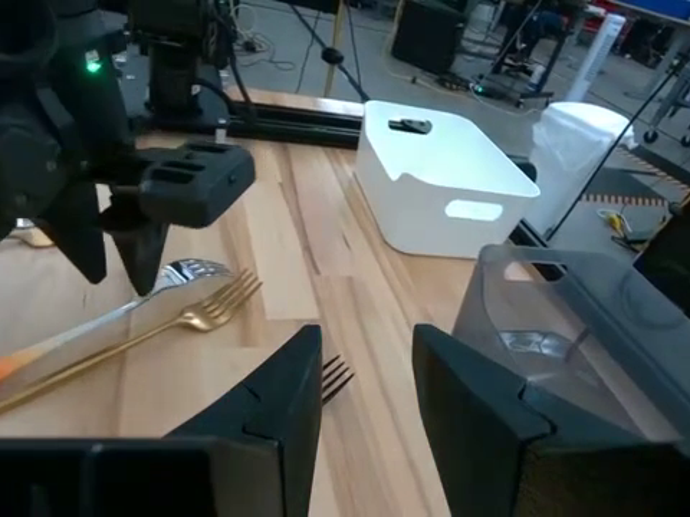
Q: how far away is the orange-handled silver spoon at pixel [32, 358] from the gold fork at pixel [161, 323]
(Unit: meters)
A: 0.08 m
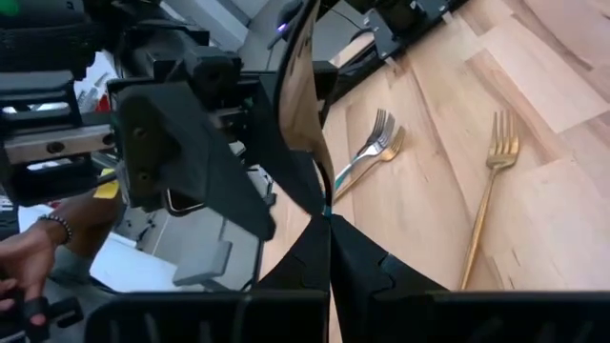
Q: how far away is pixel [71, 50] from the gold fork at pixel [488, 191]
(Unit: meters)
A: 0.35 m
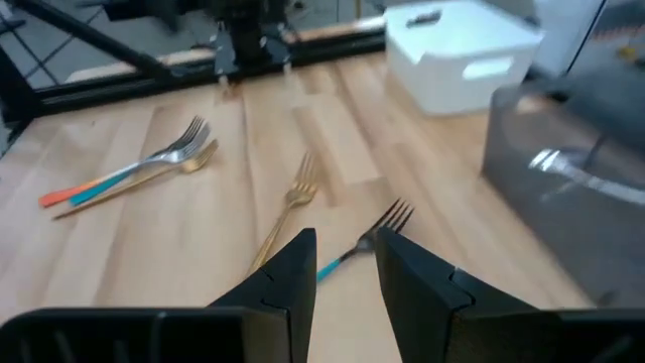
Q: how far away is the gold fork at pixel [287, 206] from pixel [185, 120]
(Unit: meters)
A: 0.24 m
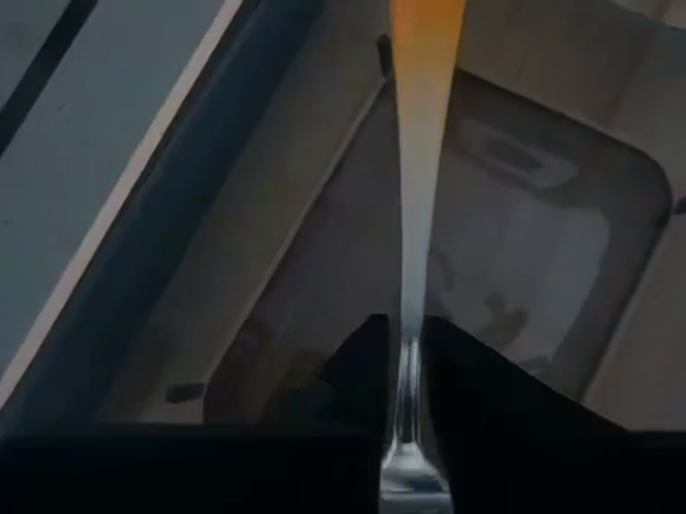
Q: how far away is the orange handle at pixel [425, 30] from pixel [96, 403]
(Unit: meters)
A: 0.17 m
